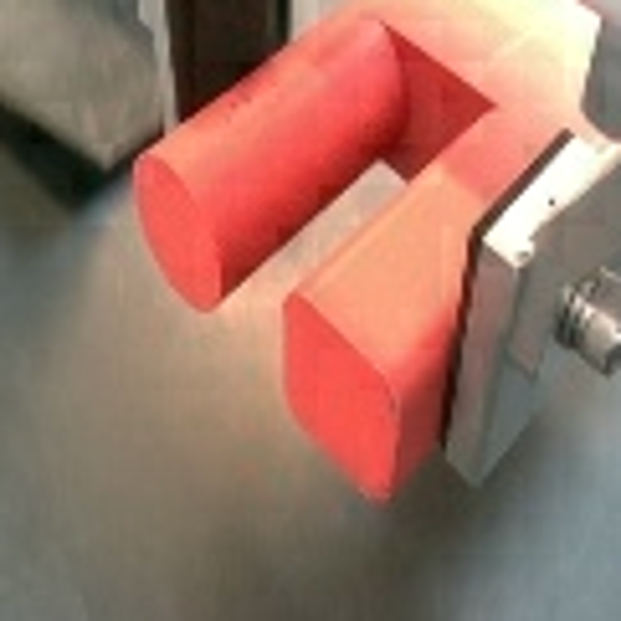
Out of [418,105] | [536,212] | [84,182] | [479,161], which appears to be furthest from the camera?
[84,182]

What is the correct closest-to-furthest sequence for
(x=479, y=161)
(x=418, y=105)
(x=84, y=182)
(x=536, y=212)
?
(x=536, y=212) → (x=479, y=161) → (x=418, y=105) → (x=84, y=182)

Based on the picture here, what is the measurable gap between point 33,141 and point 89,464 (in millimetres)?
95

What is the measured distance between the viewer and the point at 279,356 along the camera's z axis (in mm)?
203

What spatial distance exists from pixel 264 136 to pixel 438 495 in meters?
0.073

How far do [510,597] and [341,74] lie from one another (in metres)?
0.089

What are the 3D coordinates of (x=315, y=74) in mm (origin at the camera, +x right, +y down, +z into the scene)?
(1, -34, 163)

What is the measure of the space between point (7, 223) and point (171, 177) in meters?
0.099

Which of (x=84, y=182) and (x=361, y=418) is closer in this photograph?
(x=361, y=418)

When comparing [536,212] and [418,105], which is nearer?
[536,212]

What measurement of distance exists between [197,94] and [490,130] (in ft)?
0.191

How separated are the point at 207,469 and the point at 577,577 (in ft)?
0.277

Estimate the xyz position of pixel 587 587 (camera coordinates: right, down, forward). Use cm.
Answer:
(6.0, 4.5, 17.0)

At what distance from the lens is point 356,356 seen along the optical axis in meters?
0.126

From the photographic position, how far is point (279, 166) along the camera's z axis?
0.155 m

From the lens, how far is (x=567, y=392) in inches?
7.79

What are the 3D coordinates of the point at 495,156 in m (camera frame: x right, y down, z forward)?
(0.034, -0.021, 0.150)

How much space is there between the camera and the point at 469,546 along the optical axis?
175 mm

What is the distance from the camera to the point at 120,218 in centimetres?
22.8

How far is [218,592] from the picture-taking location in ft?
0.549

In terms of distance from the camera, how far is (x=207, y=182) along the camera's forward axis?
5.80 inches

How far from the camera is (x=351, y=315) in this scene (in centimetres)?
12.9

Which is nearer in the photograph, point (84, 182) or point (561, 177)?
point (561, 177)
